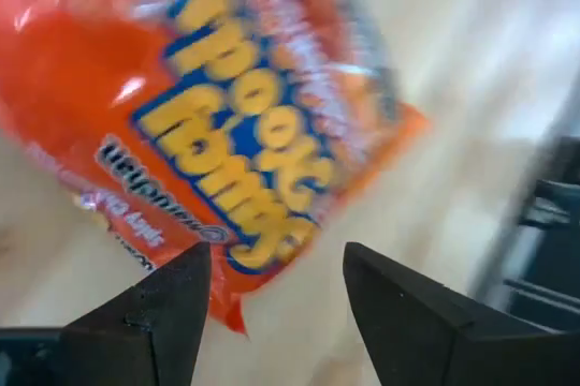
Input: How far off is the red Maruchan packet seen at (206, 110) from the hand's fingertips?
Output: Distance is 4.9 centimeters.
